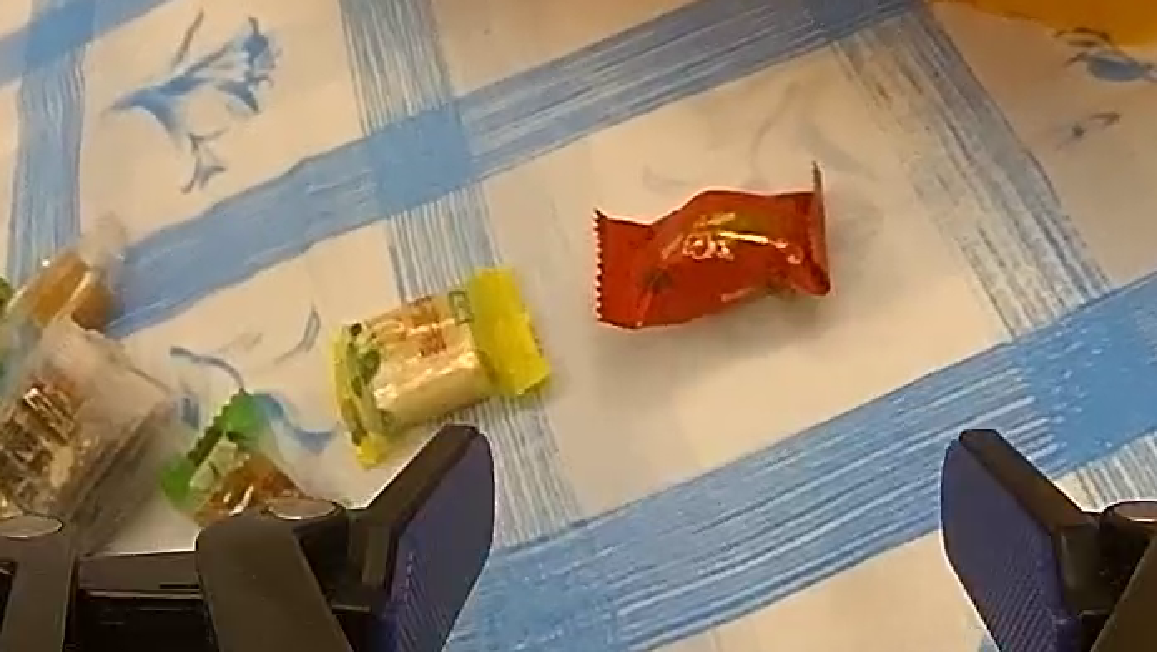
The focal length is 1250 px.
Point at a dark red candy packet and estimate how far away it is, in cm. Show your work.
Pixel: (722, 248)
Opposite edges: (597, 274), (822, 230)
Size in pixels = sqrt((822 - 597)^2 + (274 - 230)^2) = 229 px
Actual size: about 4.5 cm
Distance from the camera = focal length * actual size / size in pixels = 1250 * 4.5 / 229 = 24.6 cm
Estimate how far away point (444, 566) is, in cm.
10.4
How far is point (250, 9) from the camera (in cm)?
34.4
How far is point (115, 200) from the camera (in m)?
0.31
